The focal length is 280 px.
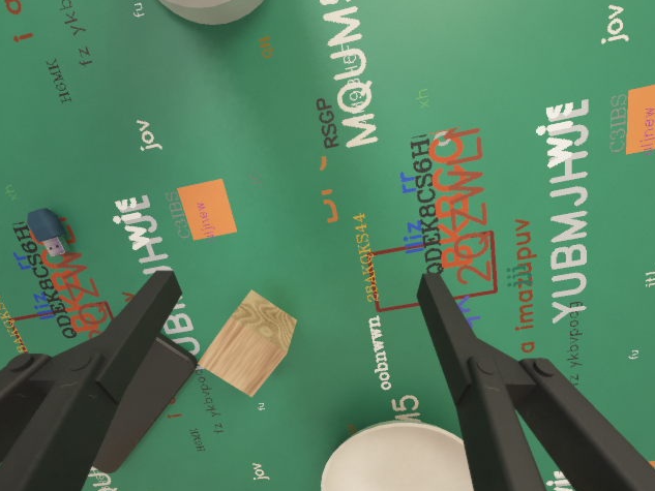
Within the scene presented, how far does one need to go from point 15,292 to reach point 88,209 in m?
0.096

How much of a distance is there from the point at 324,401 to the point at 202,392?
100mm

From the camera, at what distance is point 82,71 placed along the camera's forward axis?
0.574 ft

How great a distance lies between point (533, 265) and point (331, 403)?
18.2 cm

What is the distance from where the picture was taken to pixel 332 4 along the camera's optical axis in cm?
16.1

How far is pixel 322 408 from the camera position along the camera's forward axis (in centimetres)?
22.7

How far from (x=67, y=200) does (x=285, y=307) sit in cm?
16.8

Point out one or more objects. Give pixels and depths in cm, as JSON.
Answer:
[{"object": "block", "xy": [249, 344], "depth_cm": 17.0}, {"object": "plug", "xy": [48, 231], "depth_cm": 19.0}, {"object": "bowl", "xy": [398, 461], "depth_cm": 23.2}]

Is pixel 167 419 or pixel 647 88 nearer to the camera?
pixel 647 88

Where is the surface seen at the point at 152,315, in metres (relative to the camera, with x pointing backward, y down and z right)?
(-0.092, 0.023, -0.057)

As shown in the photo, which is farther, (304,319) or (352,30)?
(304,319)

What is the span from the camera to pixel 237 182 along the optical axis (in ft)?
0.614

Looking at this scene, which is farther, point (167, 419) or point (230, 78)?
point (167, 419)

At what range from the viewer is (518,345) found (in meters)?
0.206

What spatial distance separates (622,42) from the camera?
0.159 m

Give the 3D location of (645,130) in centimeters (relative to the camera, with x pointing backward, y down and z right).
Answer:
(-16.9, -6.9, 19.1)

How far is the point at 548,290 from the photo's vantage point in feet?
0.641

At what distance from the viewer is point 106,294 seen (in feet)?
0.693
